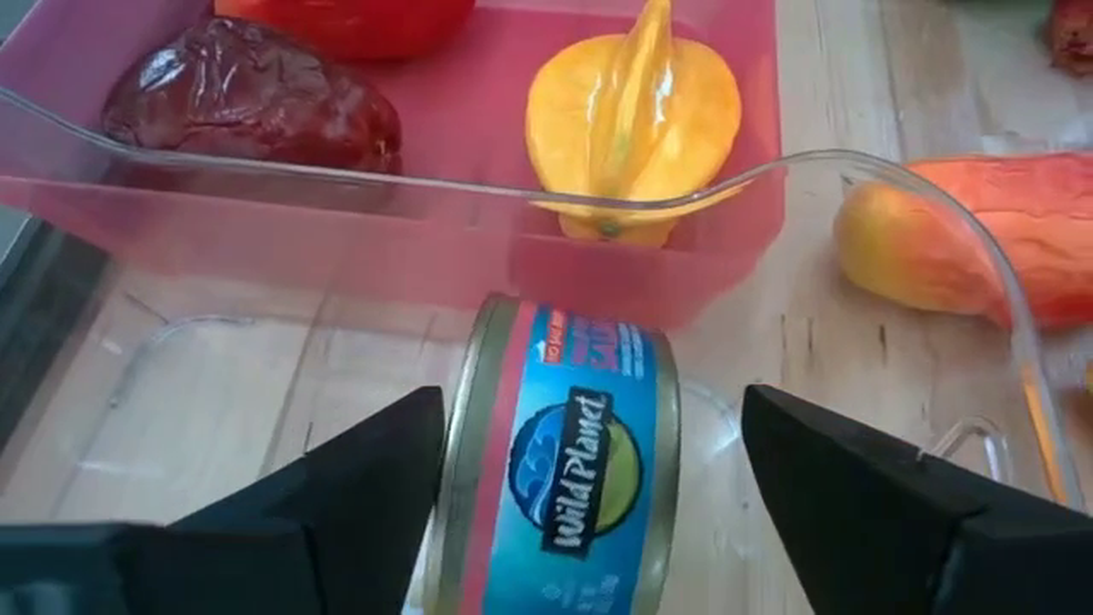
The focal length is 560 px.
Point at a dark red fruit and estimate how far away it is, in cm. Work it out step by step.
Position in the image: (248, 111)
Edge pixels: (124, 76), (392, 104)
Size in pixels = √((392 − 124)² + (104 − 76)²) = 269 px
True size ≈ 8.0 cm
Distance from the camera = focal length × true size / size in pixels = 560 × 8.0 / 269 = 16.7 cm
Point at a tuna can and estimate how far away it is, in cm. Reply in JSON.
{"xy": [572, 453], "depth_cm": 9.5}
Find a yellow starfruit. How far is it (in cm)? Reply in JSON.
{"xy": [632, 111], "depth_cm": 16.5}
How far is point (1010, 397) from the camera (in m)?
0.183
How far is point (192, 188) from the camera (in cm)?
16.3
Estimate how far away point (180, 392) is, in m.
0.195
